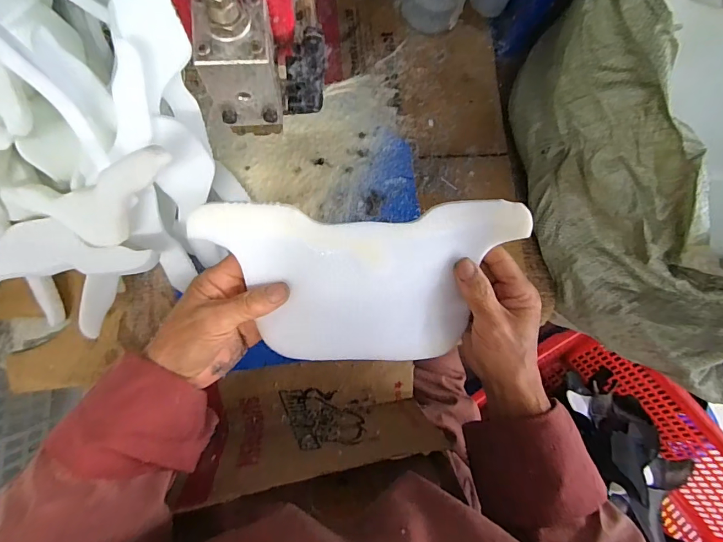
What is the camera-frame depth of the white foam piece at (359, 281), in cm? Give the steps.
Edges: (186, 236), (532, 233)
Physical span parallel to the image plane ≈ 28.7 cm
Apparent span = √((532 − 186)² + (236 − 233)²) = 346 px
Focal length ≈ 410 px
Distance = focal length × physical span ÷ apparent span = 410 × 28.7 ÷ 346 = 34.0 cm
